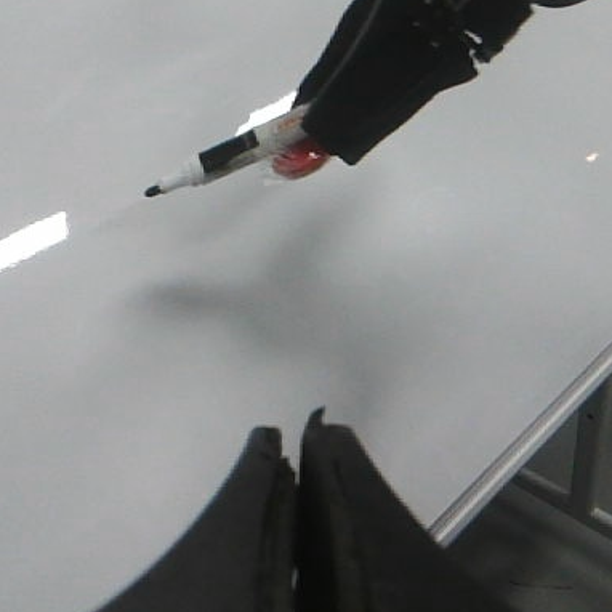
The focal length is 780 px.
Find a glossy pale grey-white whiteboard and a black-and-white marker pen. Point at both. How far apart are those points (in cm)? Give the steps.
Glossy pale grey-white whiteboard: pixel (10, 439), depth ≈ 37.1 cm
Black-and-white marker pen: pixel (266, 140), depth ≈ 34.9 cm
Gap across the image ≈ 18.3 cm
Depth gap = 37.1 - 34.9 = 2.2 cm
Total distance = √(gap across the image² + depth gap²) = √(18.3² + 2.2²) = 18.4 cm
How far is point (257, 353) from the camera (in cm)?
44.6
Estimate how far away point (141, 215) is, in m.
0.420
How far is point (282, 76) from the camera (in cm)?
47.7
